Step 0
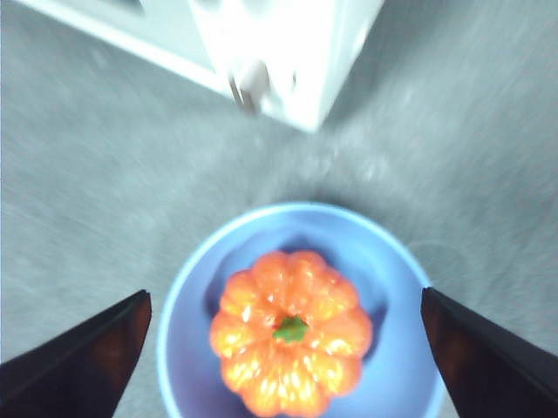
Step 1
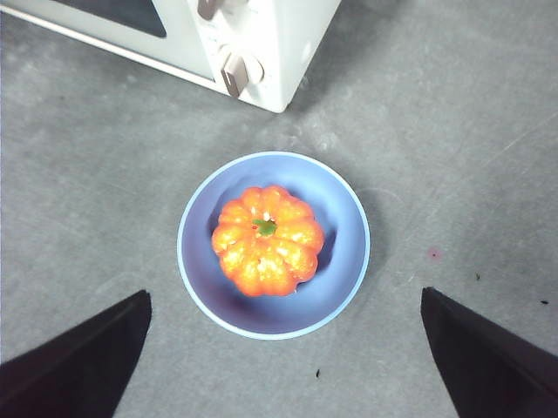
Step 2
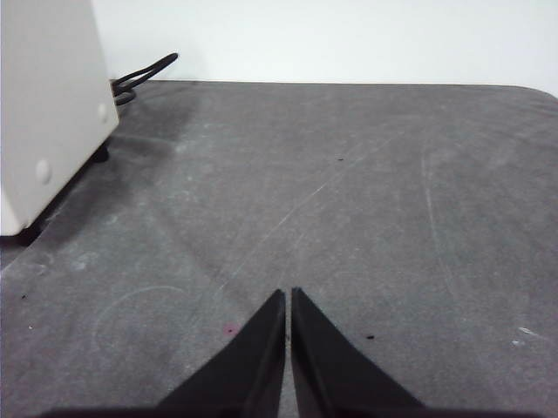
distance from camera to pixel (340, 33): 63.2 centimetres
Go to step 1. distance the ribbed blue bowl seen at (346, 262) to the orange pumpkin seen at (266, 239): 6.7 centimetres
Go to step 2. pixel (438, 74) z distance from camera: 66.7 centimetres
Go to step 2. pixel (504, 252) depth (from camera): 31.9 centimetres
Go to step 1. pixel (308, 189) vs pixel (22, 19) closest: pixel (308, 189)
